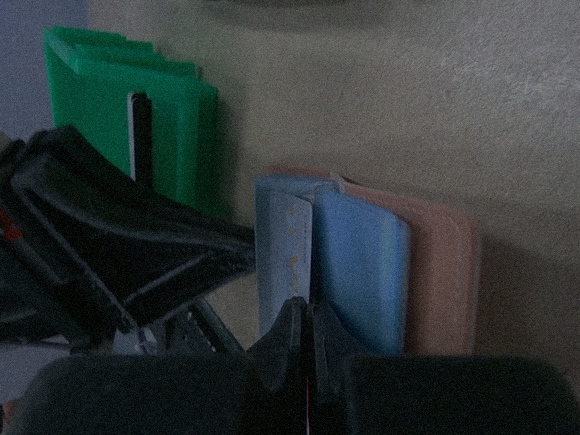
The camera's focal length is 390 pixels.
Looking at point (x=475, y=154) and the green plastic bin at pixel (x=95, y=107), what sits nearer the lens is point (x=475, y=154).
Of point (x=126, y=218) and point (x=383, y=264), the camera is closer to point (x=383, y=264).
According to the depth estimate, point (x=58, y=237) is 17 cm from the camera.
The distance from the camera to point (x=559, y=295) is 11 cm.
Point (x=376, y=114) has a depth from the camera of 15 cm.
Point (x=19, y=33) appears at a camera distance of 55 cm.
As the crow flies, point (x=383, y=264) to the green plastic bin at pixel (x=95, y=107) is 34 cm.
